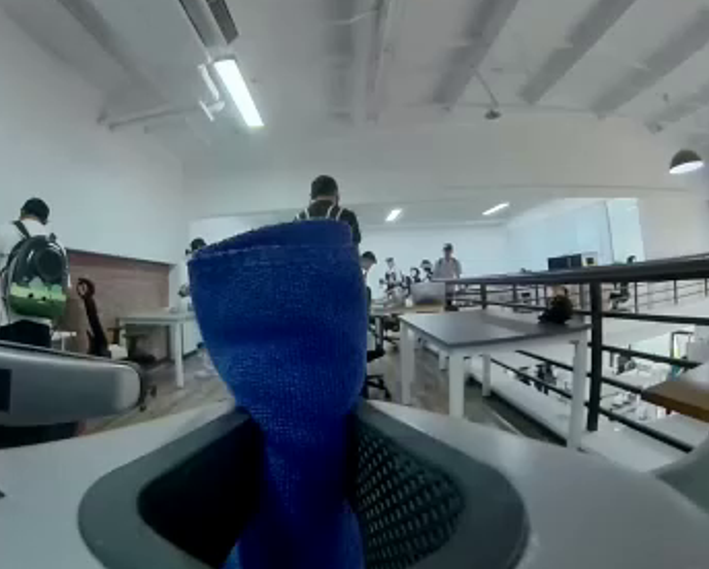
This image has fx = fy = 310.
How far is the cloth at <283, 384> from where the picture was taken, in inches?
3.8in
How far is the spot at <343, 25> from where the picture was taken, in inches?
94.9in
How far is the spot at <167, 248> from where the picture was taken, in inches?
147.8in
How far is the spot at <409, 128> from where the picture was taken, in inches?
174.6in
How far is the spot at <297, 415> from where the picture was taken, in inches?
3.8in
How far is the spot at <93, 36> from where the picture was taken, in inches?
59.5in
